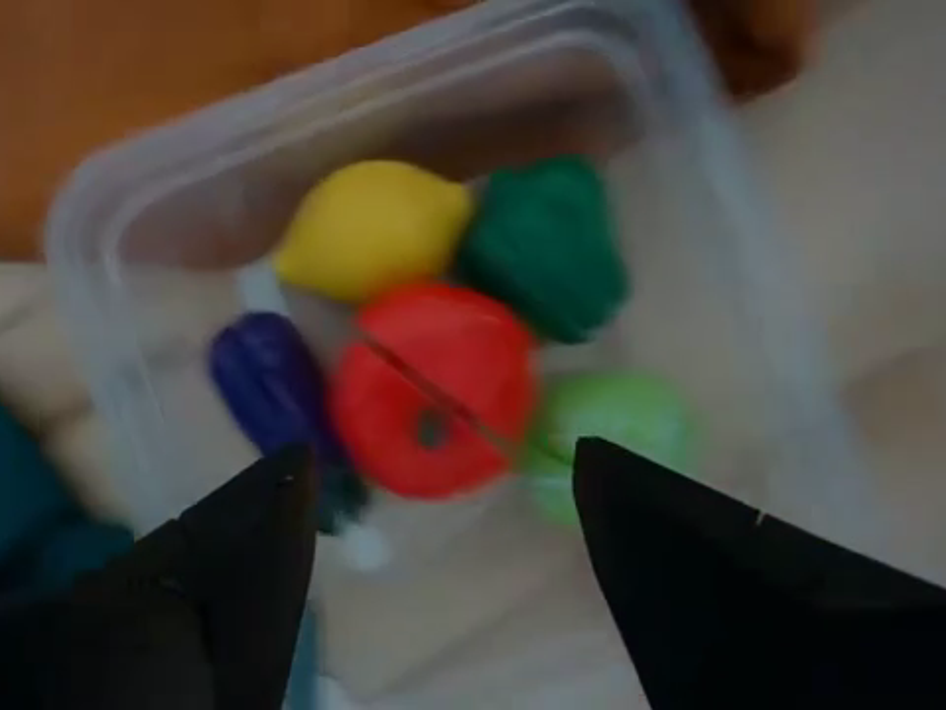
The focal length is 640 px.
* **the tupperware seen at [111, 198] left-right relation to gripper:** Left.
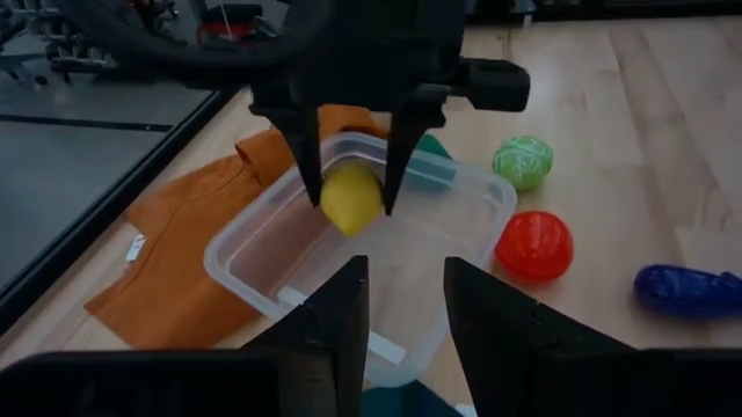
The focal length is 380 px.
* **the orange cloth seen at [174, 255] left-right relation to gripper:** Left.
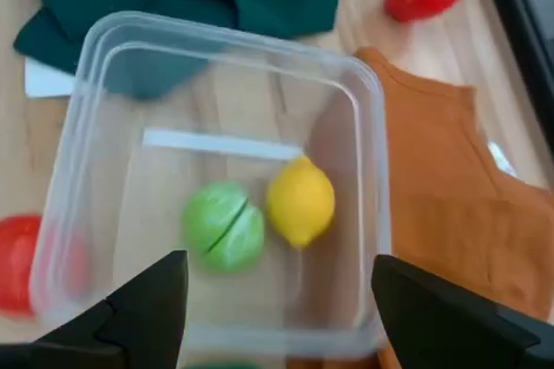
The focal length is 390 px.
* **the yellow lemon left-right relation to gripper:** Right.
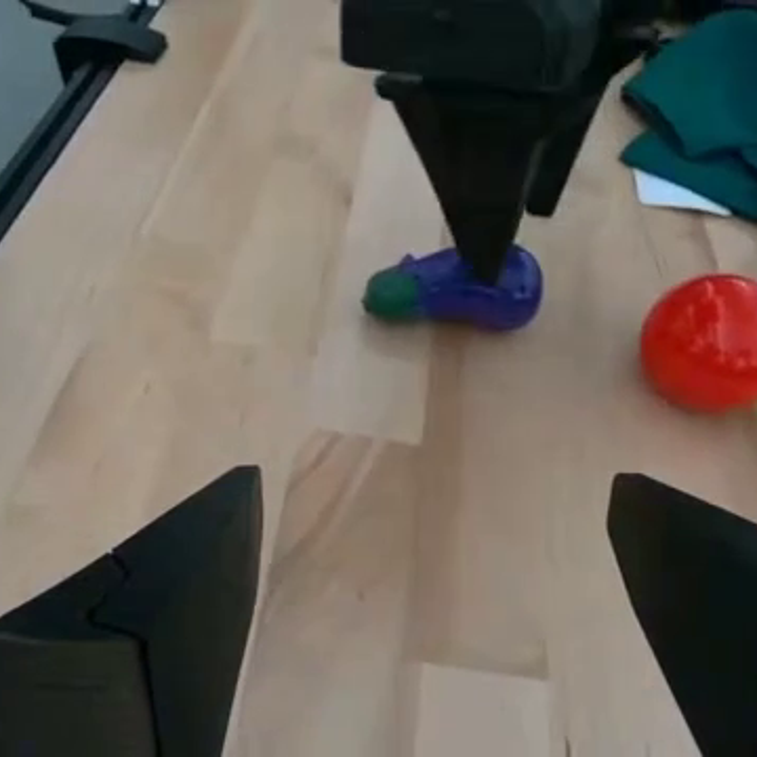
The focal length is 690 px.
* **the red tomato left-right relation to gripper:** Right.
